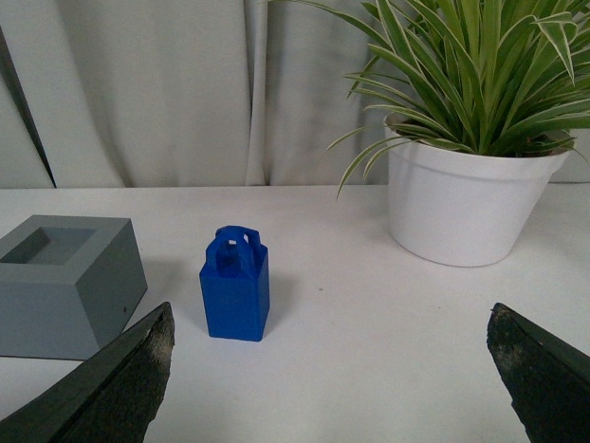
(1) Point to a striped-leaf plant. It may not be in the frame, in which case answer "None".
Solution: (482,71)
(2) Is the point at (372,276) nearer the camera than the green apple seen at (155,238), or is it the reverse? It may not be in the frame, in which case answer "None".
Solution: None
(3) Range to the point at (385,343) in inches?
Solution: 12.7 inches
